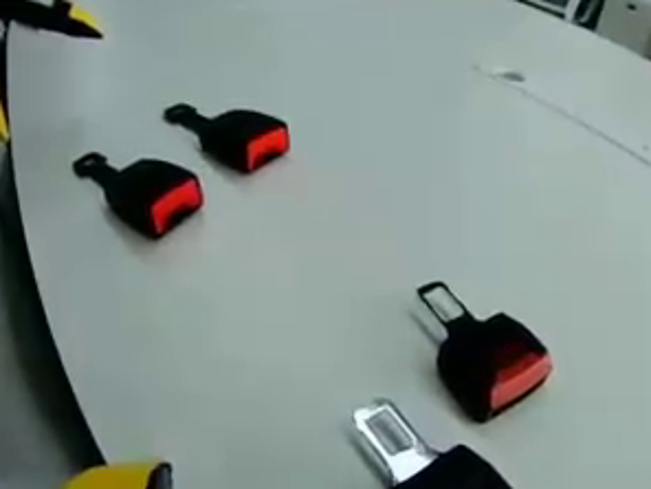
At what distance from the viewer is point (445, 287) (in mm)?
277

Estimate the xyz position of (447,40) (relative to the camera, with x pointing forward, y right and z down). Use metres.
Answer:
(0.686, 0.185, -0.333)

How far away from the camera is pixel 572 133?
0.47 metres

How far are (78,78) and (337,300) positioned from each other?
51.3 centimetres

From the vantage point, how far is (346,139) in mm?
421

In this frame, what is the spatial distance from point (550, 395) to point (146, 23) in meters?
0.83

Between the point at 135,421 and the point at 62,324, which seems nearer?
the point at 135,421

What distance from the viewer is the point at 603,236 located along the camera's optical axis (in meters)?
0.34

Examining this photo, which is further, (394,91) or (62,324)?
(394,91)

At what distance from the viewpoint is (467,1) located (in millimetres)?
974

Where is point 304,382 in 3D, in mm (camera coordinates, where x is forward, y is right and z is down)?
(237, -12, 71)

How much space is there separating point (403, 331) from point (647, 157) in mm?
417

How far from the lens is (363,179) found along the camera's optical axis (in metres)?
0.37

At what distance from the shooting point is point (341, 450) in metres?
0.21

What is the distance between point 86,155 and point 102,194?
0.07 meters

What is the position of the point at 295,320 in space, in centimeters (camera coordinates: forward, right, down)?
(26.7, -1.8, 4.3)

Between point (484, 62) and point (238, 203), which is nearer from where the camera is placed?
point (238, 203)

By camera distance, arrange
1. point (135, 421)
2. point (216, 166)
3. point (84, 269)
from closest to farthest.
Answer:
1. point (135, 421)
2. point (84, 269)
3. point (216, 166)

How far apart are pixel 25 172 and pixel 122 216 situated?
15.7 cm

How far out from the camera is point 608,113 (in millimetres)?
539

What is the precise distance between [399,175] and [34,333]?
1.001 feet

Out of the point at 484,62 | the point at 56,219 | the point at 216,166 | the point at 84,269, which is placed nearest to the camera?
the point at 84,269

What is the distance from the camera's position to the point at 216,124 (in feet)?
1.27
